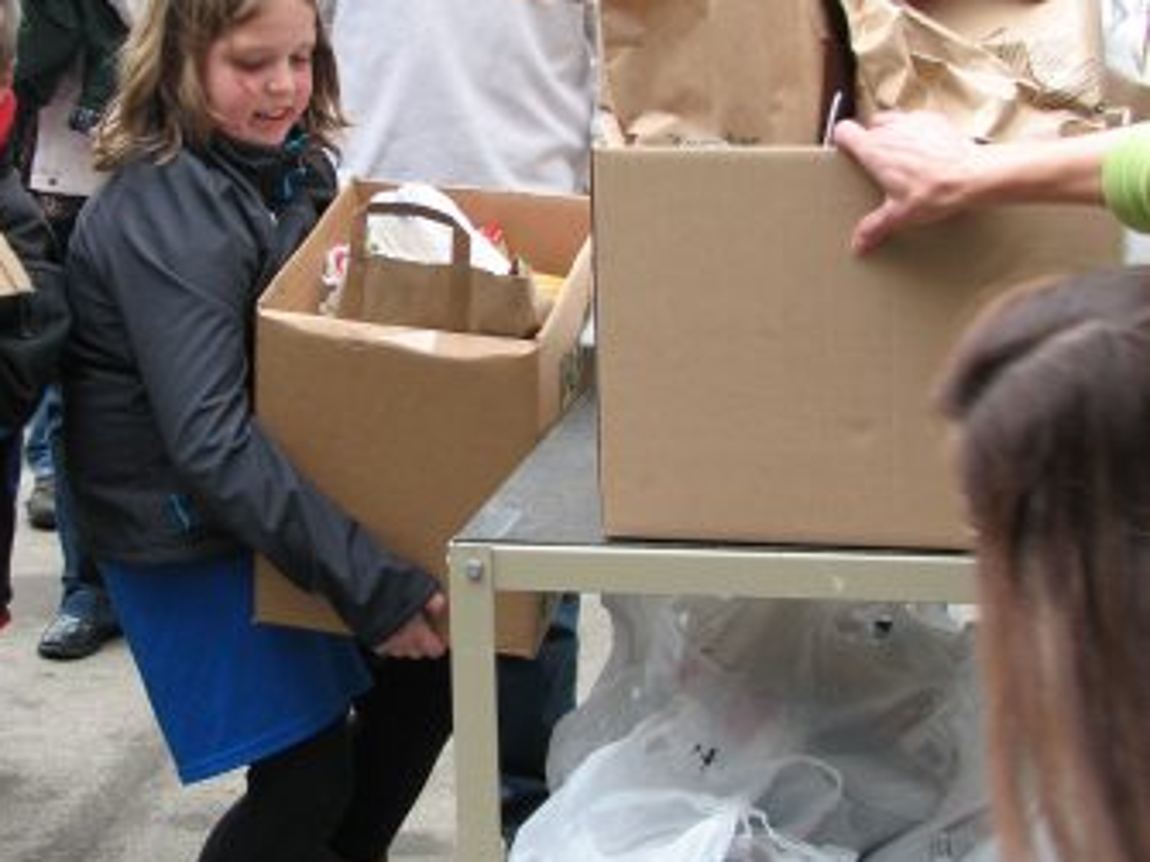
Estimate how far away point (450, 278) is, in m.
2.699
